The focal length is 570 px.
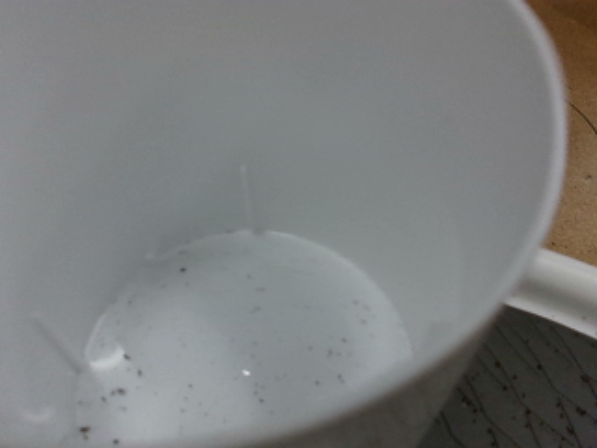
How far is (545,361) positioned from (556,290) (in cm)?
2.0

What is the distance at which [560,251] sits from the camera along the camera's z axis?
44.0cm

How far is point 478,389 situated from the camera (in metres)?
0.134

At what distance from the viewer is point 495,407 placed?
131 mm

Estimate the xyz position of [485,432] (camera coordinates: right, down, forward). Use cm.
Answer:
(3.9, 4.6, 12.7)

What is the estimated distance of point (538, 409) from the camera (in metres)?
0.133

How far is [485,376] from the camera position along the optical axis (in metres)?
0.137

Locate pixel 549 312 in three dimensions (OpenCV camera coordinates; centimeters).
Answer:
(6.3, 2.3, 15.0)

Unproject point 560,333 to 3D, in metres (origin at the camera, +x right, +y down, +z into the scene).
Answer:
(0.065, 0.028, 0.147)

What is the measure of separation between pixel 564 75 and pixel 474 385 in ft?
2.040

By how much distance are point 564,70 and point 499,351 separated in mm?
627

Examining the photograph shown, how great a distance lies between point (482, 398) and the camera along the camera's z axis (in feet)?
0.435

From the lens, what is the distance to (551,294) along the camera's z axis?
0.494 ft

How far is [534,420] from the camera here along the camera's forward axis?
130 mm

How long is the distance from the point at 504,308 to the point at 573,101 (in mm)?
543

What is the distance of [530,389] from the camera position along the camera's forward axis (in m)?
0.136
